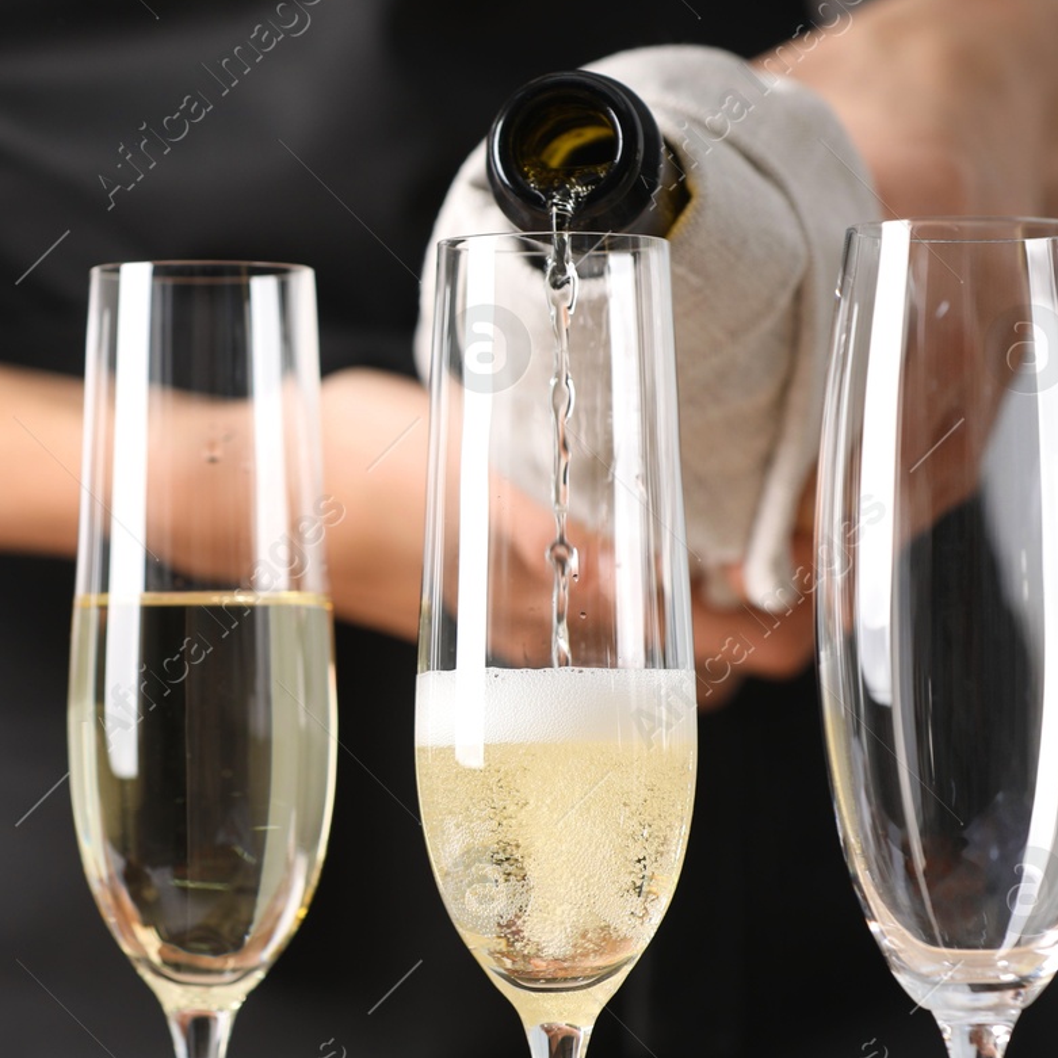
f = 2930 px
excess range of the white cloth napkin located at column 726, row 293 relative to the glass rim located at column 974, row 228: 0.101 m
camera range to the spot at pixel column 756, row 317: 0.656 m
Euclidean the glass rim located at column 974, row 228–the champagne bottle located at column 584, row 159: 0.103 m
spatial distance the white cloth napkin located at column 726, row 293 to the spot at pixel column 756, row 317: 0.011 m
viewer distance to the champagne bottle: 0.625 m
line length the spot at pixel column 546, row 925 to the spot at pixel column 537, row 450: 0.096 m
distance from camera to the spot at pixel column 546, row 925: 0.593 m
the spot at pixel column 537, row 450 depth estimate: 0.584 m
